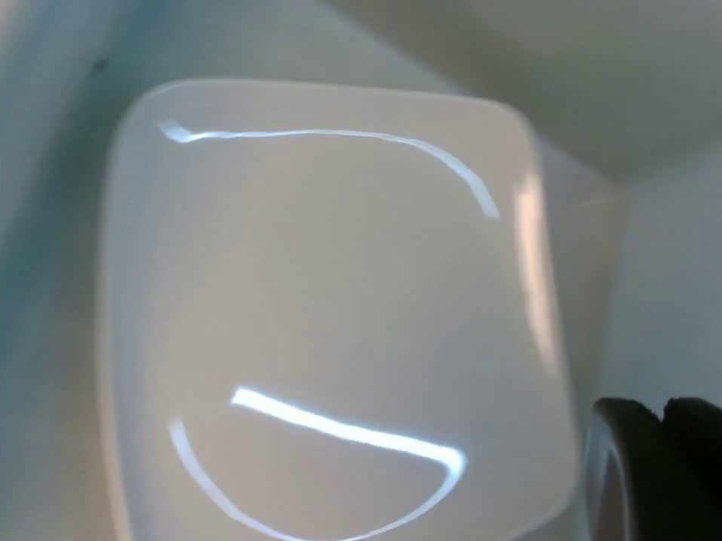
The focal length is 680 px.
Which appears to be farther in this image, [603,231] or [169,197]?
[603,231]

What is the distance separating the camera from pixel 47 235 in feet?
0.92

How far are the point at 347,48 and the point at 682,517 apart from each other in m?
0.32

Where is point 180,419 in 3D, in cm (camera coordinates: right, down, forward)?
(-7.6, 6.3, 29.0)

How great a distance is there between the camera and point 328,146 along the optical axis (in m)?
0.35

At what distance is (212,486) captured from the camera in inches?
11.47

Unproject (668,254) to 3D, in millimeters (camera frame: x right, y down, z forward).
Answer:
(184, -10, 401)

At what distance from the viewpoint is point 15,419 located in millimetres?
262

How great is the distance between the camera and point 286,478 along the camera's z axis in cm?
30.7

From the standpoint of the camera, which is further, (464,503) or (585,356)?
(585,356)

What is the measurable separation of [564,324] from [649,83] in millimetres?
146

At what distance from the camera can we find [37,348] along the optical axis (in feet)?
0.89

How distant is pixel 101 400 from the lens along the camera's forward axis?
278mm

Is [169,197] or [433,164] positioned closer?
[169,197]

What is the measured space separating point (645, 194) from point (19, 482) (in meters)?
0.38

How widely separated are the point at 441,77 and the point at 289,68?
0.09 meters

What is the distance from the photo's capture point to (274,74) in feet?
1.12
